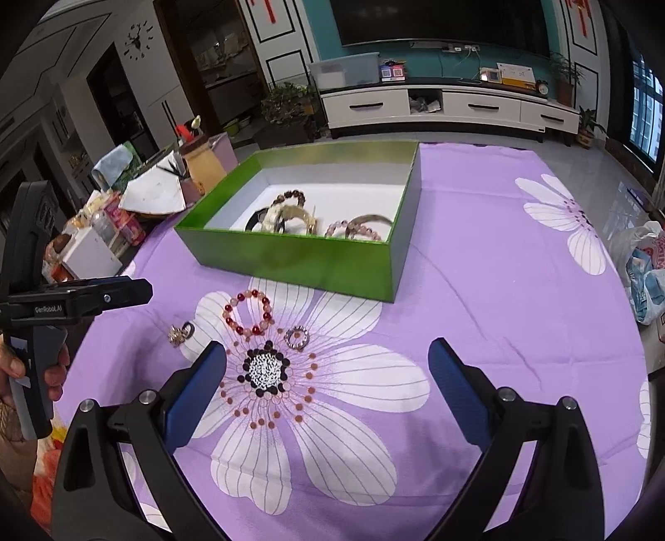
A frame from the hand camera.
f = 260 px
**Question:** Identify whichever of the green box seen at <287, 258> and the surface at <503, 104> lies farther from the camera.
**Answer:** The surface at <503, 104> is further away.

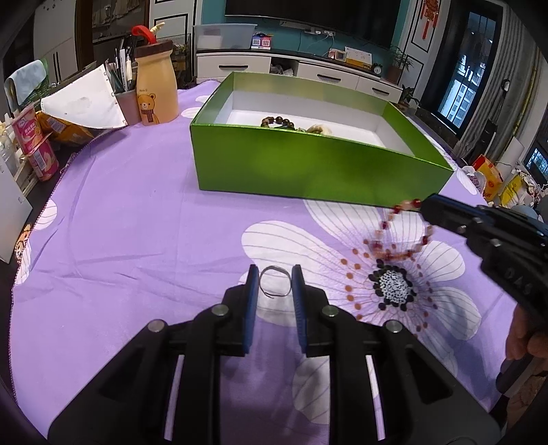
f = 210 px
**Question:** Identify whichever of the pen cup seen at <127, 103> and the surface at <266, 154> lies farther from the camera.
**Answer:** The pen cup seen at <127, 103> is further away.

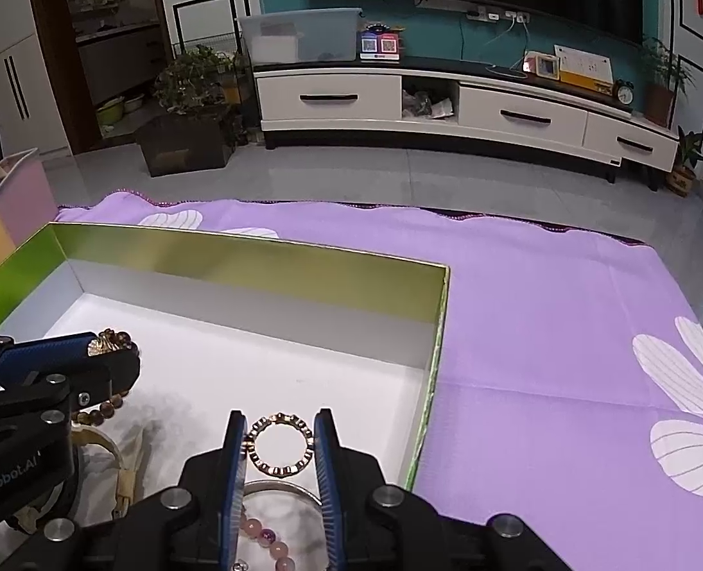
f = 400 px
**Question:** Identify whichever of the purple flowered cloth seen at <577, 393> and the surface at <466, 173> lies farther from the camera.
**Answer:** The surface at <466, 173> is further away.

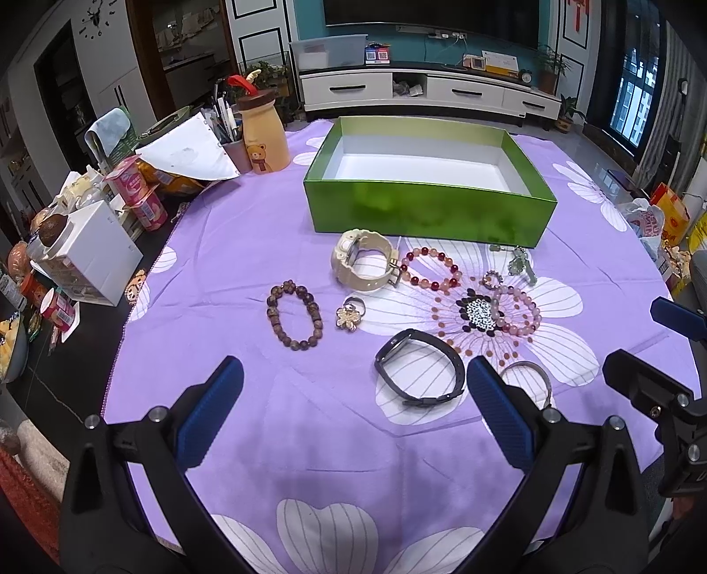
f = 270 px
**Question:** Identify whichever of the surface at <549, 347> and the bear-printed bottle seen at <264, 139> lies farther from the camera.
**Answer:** The bear-printed bottle seen at <264, 139> is further away.

